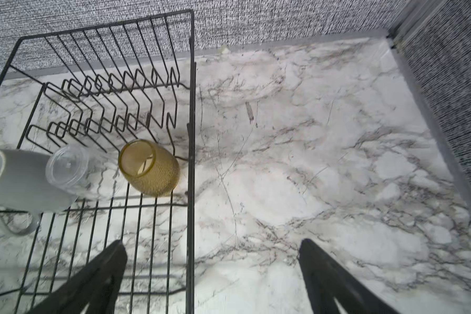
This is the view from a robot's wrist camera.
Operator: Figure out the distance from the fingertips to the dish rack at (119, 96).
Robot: 419 millimetres
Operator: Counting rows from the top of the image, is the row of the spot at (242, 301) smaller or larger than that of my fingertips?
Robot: larger
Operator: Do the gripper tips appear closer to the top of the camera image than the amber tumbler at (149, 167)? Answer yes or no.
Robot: no
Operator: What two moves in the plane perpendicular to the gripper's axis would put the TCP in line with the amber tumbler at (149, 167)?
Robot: left: 79 millimetres; down: 26 millimetres
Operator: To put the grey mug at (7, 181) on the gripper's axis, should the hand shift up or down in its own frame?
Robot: down
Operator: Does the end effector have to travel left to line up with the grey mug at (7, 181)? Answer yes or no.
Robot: yes
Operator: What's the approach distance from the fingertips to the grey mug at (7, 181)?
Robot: 114 millimetres
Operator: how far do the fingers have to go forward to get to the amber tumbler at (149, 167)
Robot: 123 millimetres
